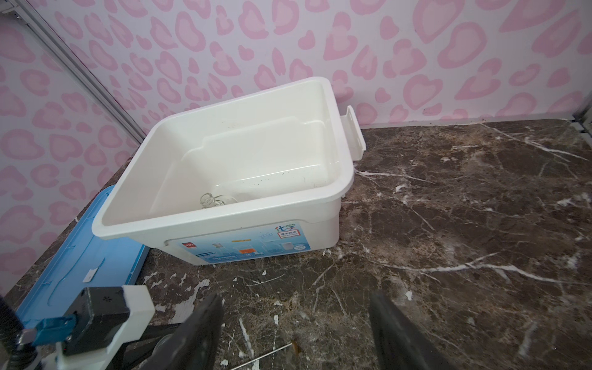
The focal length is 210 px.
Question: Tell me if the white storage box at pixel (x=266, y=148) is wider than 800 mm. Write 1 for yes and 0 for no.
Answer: 0

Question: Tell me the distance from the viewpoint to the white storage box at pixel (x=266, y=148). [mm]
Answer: Estimated at 429 mm.

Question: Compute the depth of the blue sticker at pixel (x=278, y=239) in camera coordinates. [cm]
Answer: Its depth is about 30.0 cm.

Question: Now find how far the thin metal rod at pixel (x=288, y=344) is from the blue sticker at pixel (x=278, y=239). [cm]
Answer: approx 13.0 cm

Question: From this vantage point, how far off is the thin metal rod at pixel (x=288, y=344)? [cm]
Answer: Estimated at 27.9 cm.

